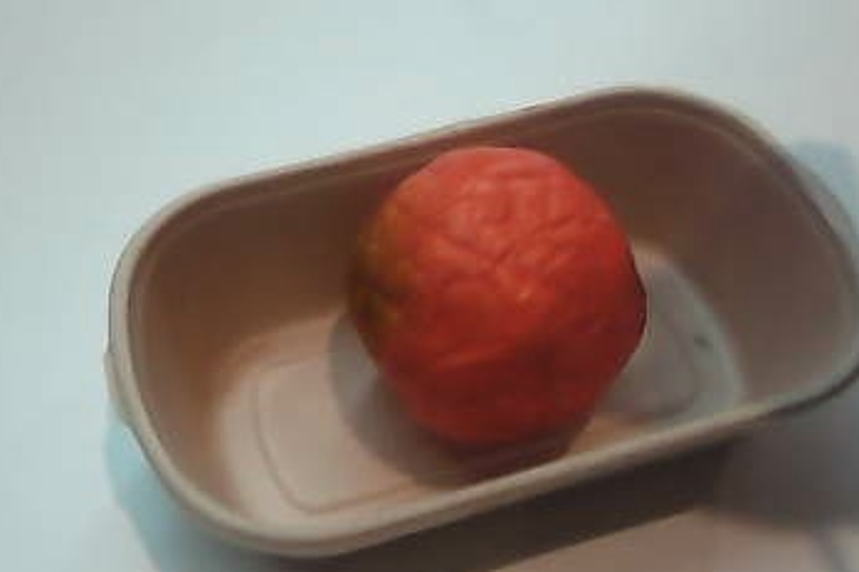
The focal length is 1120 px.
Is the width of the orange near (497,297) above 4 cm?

yes

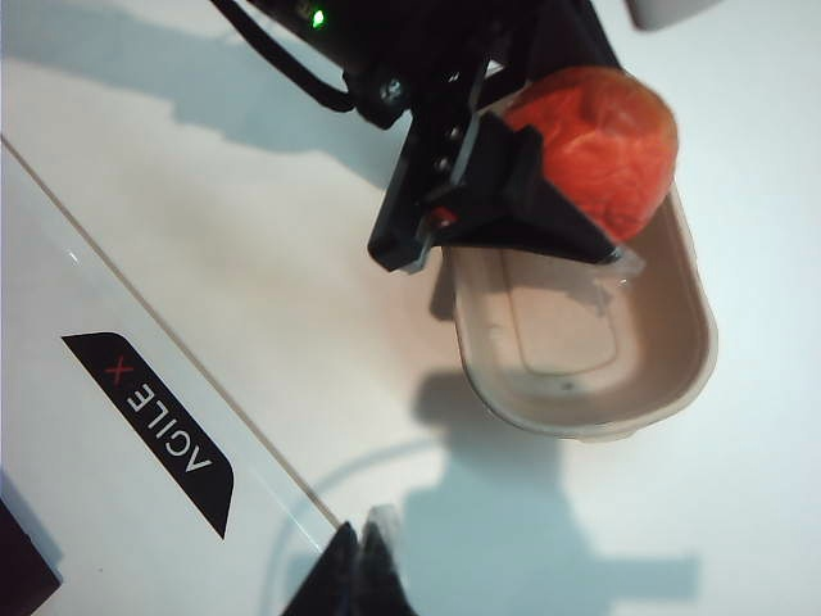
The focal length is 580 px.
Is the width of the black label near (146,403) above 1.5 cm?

yes

